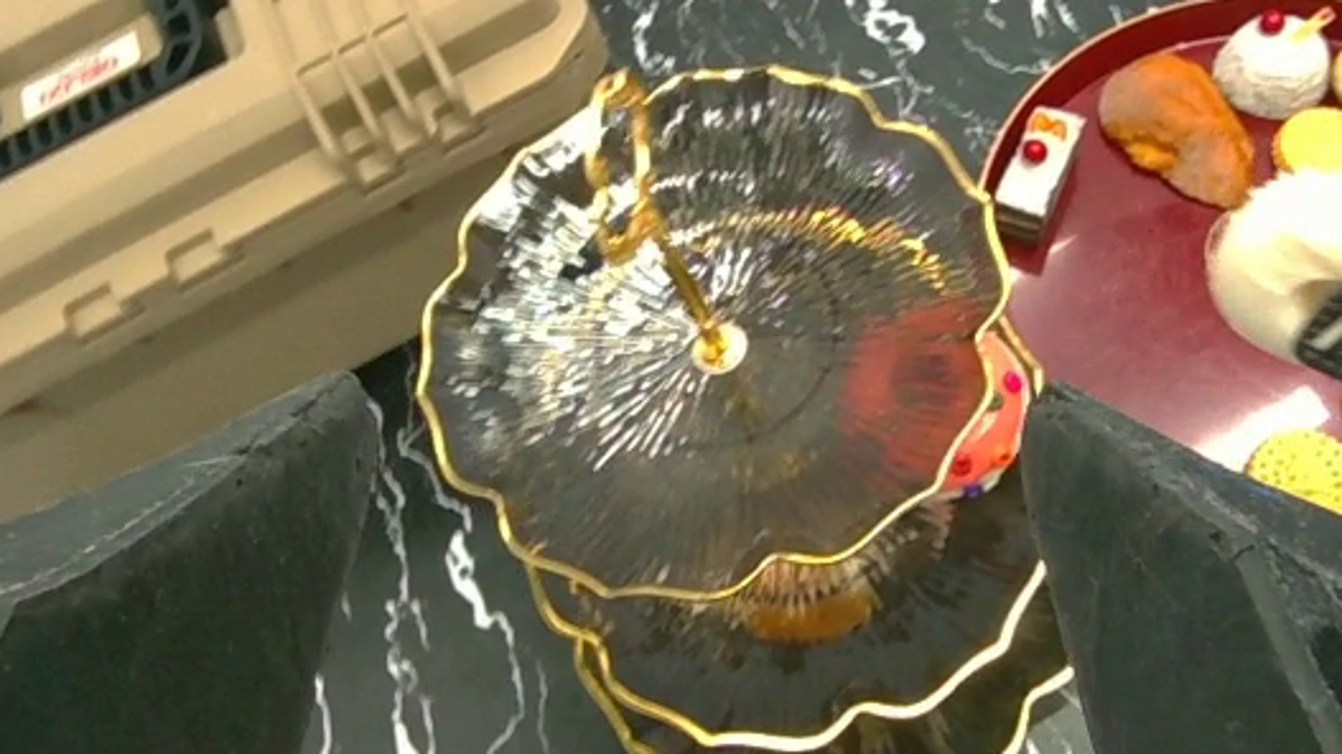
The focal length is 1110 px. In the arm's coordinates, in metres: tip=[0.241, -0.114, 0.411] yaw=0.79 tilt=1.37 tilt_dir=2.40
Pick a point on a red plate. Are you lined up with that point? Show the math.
Red plate: pixel (1124, 332)
Where the gripper would land if lowered vertically: (847, 664)
Error right in the image ≈ 0.135 m
Error up in the image ≈ 0.173 m
Image right, in the arm's axes = (cos(yaw), sin(yaw)) = (cos(0.79), sin(0.79)) = (0.704, 0.710)
Image up, in the arm's axes = (-sin(yaw), cos(yaw)) = (-0.710, 0.704)
Move = error right * image right + error up * image up = 0.135 * (0.704, 0.710) + 0.173 * (-0.710, 0.704) = (-0.028, 0.218) m
Target = tip + move = (0.241, -0.114) + (-0.028, 0.218) = (0.213, 0.104) m
Length of the move = sqrt((-0.028)^2 + 0.218^2) = 0.220 m
Lined up (within 0.02 m)? 0.220 >= 0.02, so no
